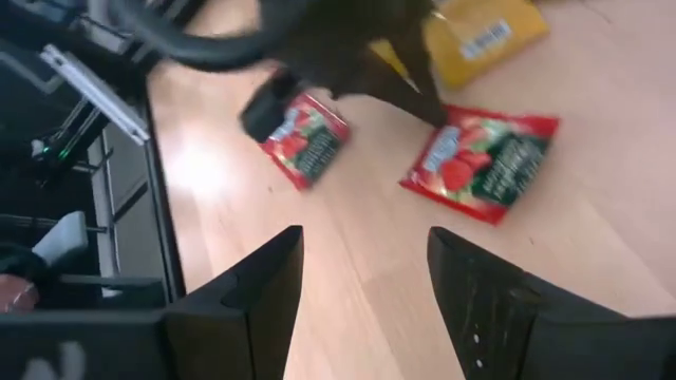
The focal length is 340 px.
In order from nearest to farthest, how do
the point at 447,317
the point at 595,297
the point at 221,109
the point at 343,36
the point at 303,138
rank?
the point at 447,317 < the point at 343,36 < the point at 595,297 < the point at 303,138 < the point at 221,109

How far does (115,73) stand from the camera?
46.2 centimetres

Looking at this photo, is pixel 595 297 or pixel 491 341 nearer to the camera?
pixel 491 341

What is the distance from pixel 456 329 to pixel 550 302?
0.031m

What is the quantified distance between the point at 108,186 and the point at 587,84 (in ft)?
7.953

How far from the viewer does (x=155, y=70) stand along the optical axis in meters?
0.482

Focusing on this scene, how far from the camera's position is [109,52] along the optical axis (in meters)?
0.453

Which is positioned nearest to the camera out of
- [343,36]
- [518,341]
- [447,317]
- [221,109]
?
[518,341]

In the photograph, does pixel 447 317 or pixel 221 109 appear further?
pixel 221 109

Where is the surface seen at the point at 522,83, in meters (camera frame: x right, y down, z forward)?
(0.113, -0.065, 0.208)

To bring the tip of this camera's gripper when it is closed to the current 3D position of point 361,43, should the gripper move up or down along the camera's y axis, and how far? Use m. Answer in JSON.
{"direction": "up", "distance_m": 0.081}

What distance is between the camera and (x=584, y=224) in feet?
0.580

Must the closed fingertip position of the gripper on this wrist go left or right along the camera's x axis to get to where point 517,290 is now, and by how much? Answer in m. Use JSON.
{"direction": "right", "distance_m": 0.025}

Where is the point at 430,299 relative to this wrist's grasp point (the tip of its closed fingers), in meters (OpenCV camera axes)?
(0.047, 0.048, 0.101)

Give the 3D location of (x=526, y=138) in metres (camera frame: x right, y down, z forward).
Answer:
(0.110, -0.030, 0.198)

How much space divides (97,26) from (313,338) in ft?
1.637

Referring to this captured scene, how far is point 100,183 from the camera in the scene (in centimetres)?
219.1

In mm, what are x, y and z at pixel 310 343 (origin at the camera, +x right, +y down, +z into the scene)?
(-19, 111, 250)

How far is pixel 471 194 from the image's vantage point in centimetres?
20.9

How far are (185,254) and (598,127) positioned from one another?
356 mm

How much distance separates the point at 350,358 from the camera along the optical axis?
23.0 centimetres

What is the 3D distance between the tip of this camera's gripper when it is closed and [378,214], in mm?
135

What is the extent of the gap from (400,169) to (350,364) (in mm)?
137

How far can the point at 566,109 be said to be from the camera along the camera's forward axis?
0.193m

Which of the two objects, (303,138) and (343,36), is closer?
(343,36)

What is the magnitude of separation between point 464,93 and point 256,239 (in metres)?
0.203

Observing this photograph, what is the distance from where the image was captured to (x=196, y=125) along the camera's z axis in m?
0.394
